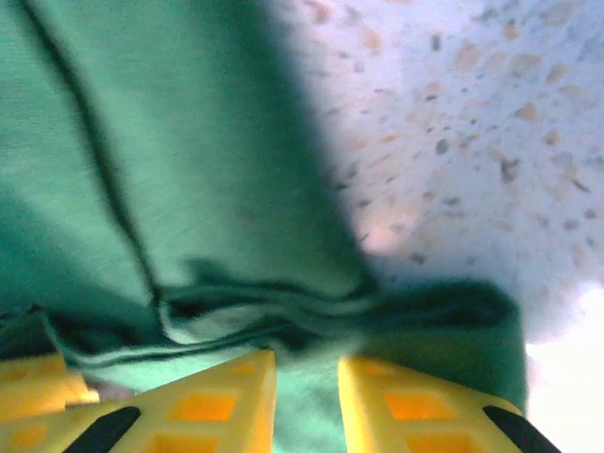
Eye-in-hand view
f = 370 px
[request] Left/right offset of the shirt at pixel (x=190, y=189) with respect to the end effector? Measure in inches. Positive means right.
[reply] -1.0
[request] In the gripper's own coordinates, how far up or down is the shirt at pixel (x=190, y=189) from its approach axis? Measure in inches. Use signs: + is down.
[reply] -1.8
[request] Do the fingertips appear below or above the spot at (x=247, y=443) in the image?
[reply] above
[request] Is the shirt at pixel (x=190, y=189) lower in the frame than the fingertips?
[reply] no
